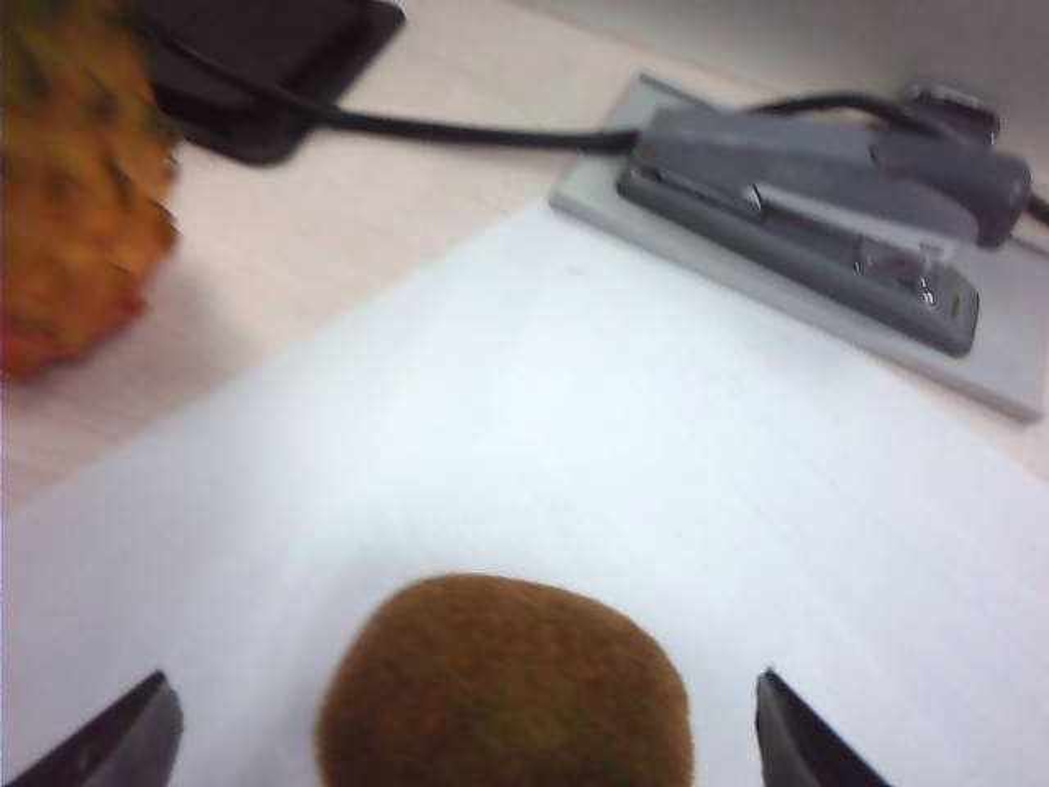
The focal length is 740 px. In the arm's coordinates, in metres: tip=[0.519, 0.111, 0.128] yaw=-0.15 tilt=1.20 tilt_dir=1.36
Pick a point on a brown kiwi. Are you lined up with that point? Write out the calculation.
Brown kiwi: pixel (505, 691)
Where the gripper would land if it went straight down: (447, 734)
Offset right in the picture ≈ 0.009 m
Offset up in the picture ≈ 0.006 m
Picture right, in the arm's axes = (cos(yaw), sin(yaw)) = (cos(-0.15), sin(-0.15)) = (0.989, -0.149)
Picture up, in the arm's axes = (-sin(yaw), cos(yaw)) = (0.149, 0.989)
Move = offset right × picture right + offset up × picture up = 0.009 × (0.989, -0.149) + 0.006 × (0.149, 0.989) = (0.010, 0.005) m
New position = tip + move = (0.519, 0.111) + (0.010, 0.005) = (0.529, 0.116) m
Length of the move = √(0.010² + 0.005²) = 0.011 m
Lined up (within 0.02 m)? 0.011 < 0.02, so yes
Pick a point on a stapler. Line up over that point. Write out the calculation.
Stapler: pixel (820, 215)
Where the gripper would land if it went straight down: (447, 734)
Offset right in the picture ≈ 0.111 m
Offset up in the picture ≈ 0.174 m
Picture right, in the arm's axes = (cos(yaw), sin(yaw)) = (cos(-0.15), sin(-0.15)) = (0.989, -0.149)
Picture up, in the arm's axes = (-sin(yaw), cos(yaw)) = (0.149, 0.989)
Move = offset right × picture right + offset up × picture up = 0.111 × (0.989, -0.149) + 0.174 × (0.149, 0.989) = (0.136, 0.156) m
New position = tip + move = (0.519, 0.111) + (0.136, 0.156) = (0.655, 0.267) m
Length of the move = √(0.136² + 0.156²) = 0.207 m
Lined up to begin with (within 0.02 m)? 0.207 ≥ 0.02, so no
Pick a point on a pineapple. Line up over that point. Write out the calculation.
Pineapple: pixel (66, 215)
Where the gripper would land if it went straight down: (447, 734)
Offset right in the picture ≈ -0.090 m
Offset up in the picture ≈ 0.095 m
Picture right, in the arm's axes = (cos(yaw), sin(yaw)) = (cos(-0.15), sin(-0.15)) = (0.989, -0.149)
Picture up, in the arm's axes = (-sin(yaw), cos(yaw)) = (0.149, 0.989)
Move = offset right × picture right + offset up × picture up = -0.090 × (0.989, -0.149) + 0.095 × (0.149, 0.989) = (-0.075, 0.107) m
New position = tip + move = (0.519, 0.111) + (-0.075, 0.107) = (0.444, 0.218) m
Length of the move = √((-0.075)² + 0.107²) = 0.131 m
Lined up to begin with (within 0.02 m)? 0.131 ≥ 0.02, so no
